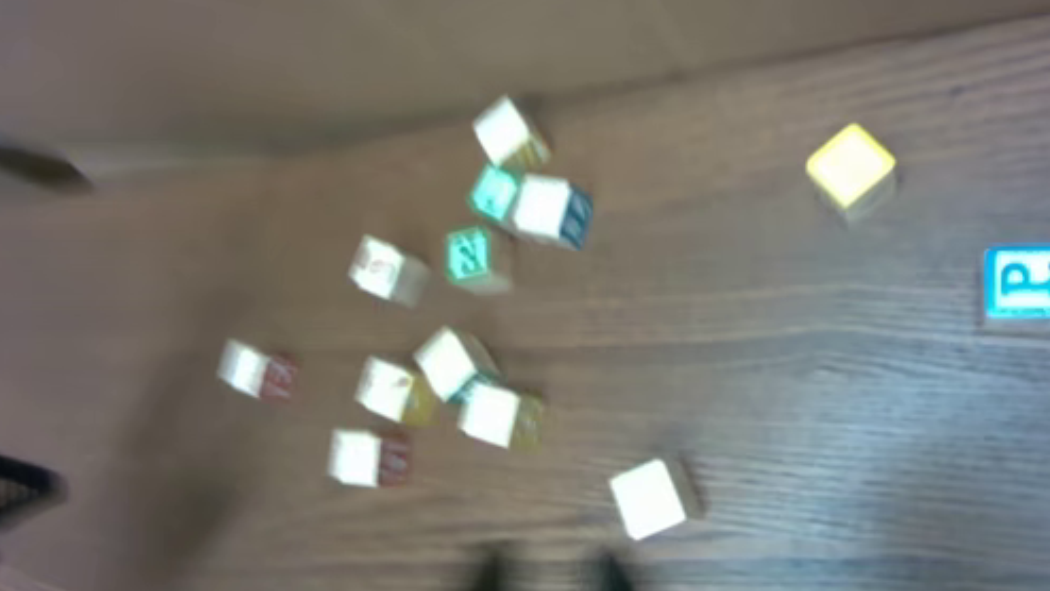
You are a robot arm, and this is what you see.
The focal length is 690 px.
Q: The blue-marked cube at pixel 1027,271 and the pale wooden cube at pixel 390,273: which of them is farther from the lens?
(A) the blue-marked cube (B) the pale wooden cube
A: B
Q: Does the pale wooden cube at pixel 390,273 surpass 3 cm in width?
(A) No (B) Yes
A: B
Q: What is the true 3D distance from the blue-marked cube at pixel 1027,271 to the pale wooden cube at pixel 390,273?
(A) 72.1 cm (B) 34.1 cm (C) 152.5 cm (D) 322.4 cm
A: B
